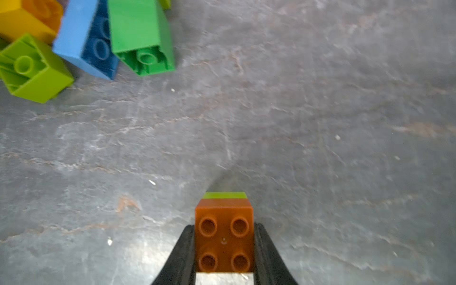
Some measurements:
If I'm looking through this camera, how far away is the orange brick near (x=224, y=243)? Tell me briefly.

About 8.0 centimetres.

